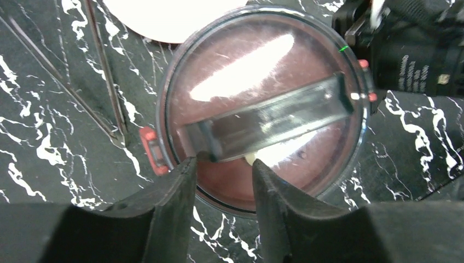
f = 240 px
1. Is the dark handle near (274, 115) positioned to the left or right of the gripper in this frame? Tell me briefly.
For the dark handle near (274, 115), it's right.
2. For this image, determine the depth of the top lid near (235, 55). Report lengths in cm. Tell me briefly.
Roughly 15.8cm from the viewpoint.
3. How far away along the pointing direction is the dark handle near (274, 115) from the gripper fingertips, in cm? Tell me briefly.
Around 1.3cm to go.
